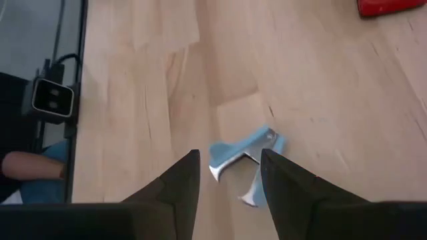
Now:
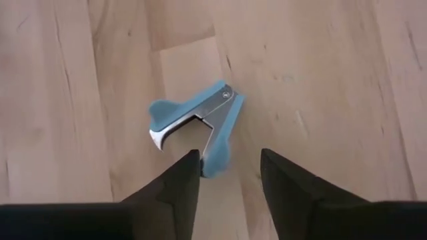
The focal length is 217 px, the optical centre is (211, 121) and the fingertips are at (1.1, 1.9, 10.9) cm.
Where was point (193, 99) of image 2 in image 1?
[243, 141]
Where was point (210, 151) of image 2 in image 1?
[257, 183]
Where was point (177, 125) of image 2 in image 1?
[230, 161]
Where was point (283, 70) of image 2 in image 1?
[319, 114]
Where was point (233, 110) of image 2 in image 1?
[275, 148]
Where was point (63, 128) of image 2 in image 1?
[144, 169]
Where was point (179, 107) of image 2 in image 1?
[232, 148]
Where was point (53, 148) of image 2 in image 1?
[135, 184]
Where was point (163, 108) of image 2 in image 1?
[219, 149]
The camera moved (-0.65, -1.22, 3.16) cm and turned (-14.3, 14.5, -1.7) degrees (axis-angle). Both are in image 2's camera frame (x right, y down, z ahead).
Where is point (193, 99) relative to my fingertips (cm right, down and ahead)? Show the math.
Match in image 1: (243, 141)
Lens distortion: small
With the camera's turn undone = (243, 141) rotated by (14.3, -14.5, 1.7) degrees = (188, 86)
Parallax in y = 86 - 99 = -13 px
Pixels from centre = 86 - 121 = -35 px
Depth = (focal length * move down - pixels from centre * move ahead) / parallax = (217 * (-1.22) - (-35) * 3.16) / (-13) = (-264.74 - (-110.6)) / (-13) = -154.14 / (-13) = 11.9 cm
Right of the camera = (x - centre x) * depth / focal length = (193 - 211) * 11.9 / 217 = -1.0 cm
Down from the camera = (y - centre y) * depth / focal length = (99 - 121) * 11.9 / 217 = -1.2 cm
Offset = (right, down, depth) - fingertips = (-1.0, -1.2, 11.9) - (1.1, 1.9, 10.9) = (-2.1, -3.1, 1.0) cm
Would the fingertips close on that exact spot? no
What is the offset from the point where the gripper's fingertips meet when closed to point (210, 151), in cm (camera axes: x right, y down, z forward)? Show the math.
Match in image 1: (257, 183)
Lens distortion: small
With the camera's turn undone = (257, 183) rotated by (14.3, -14.5, 1.7) degrees = (200, 127)
Parallax in y = 127 - 151 = -24 px
Pixels from centre = 127 - 121 = 6 px
Depth = (focal length * move down - pixels from centre * move ahead) / parallax = (217 * (-1.22) - 6 * 3.16) / (-24) = (-264.74 - 18.96) / (-24) = -283.7 / (-24) = 11.8 cm
Right of the camera = (x - centre x) * depth / focal length = (210 - 211) * 11.8 / 217 = -0.1 cm
Down from the camera = (y - centre y) * depth / focal length = (151 - 121) * 11.8 / 217 = 1.6 cm
Offset = (right, down, depth) - fingertips = (-0.1, 1.6, 11.8) - (1.1, 1.9, 10.9) = (-1.2, -0.3, 0.9) cm
Would the fingertips close on that exact spot? maybe
